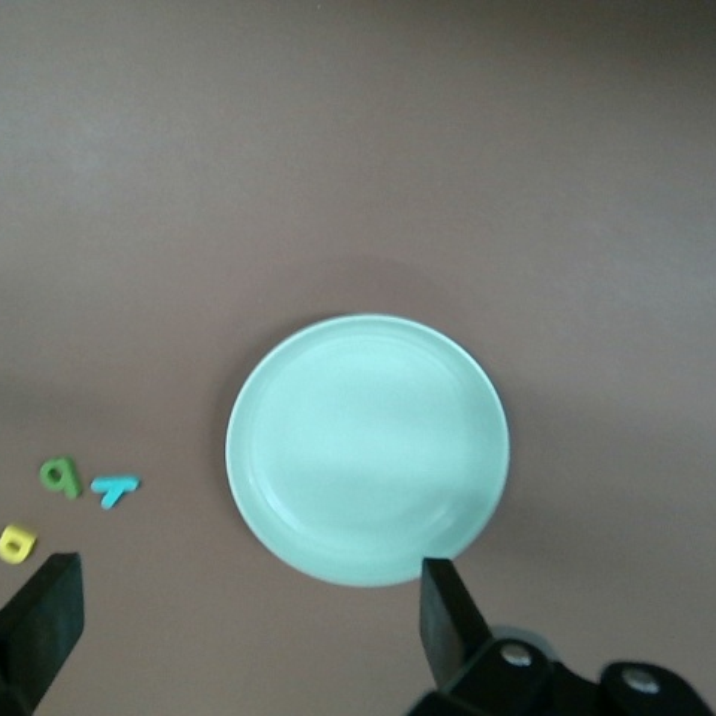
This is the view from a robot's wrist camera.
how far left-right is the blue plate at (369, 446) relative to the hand right by 68 mm
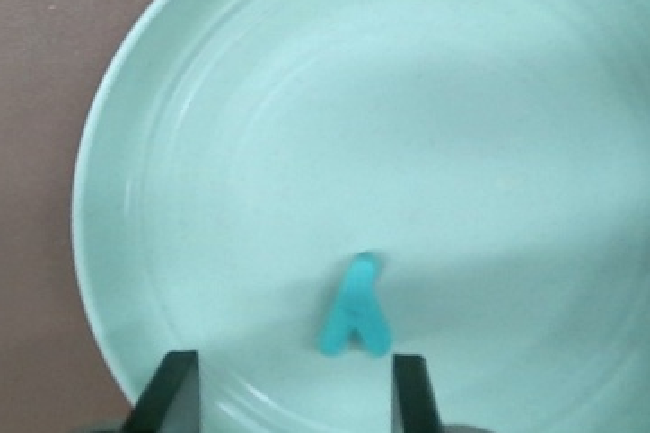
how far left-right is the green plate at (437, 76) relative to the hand right by 40 mm
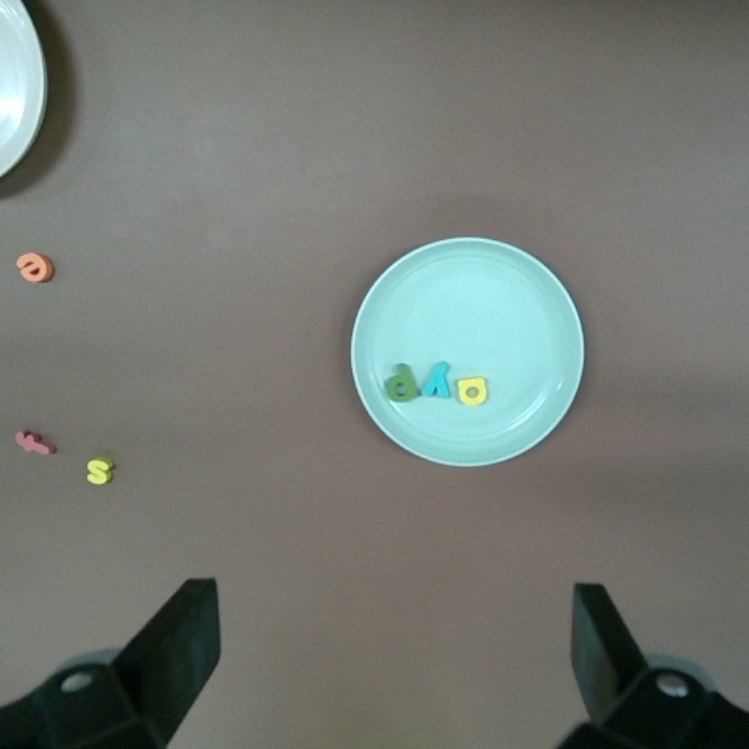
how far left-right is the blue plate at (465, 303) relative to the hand right by 36 mm
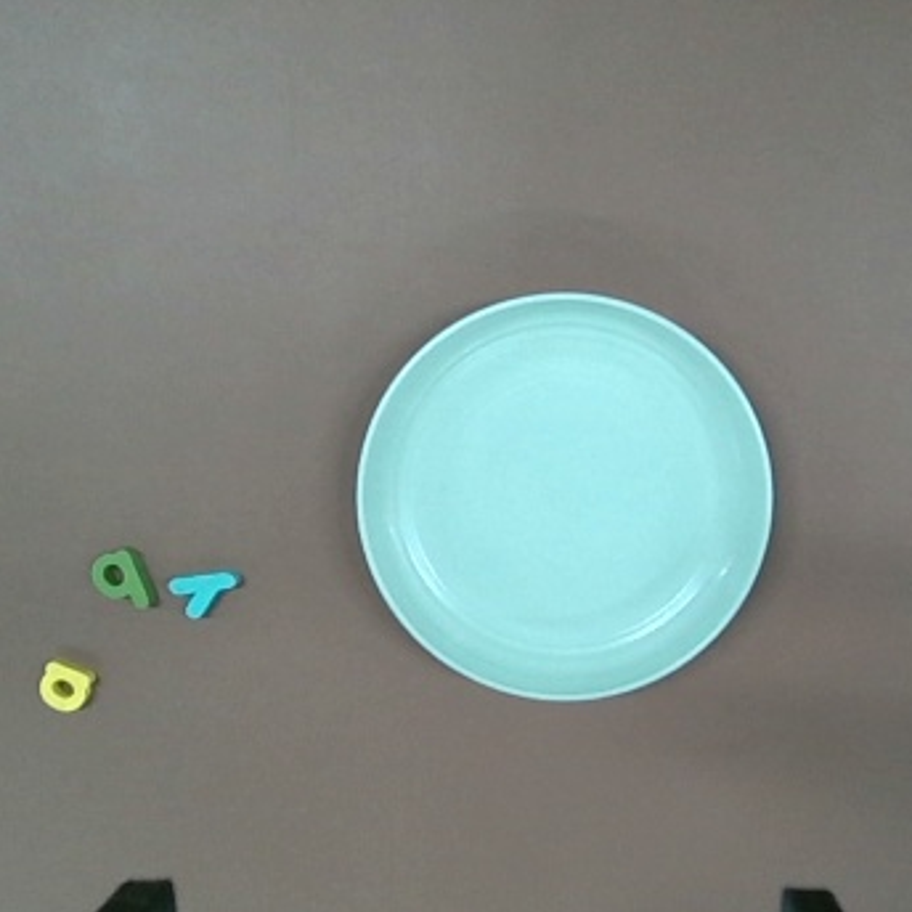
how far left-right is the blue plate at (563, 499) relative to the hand right by 18 mm
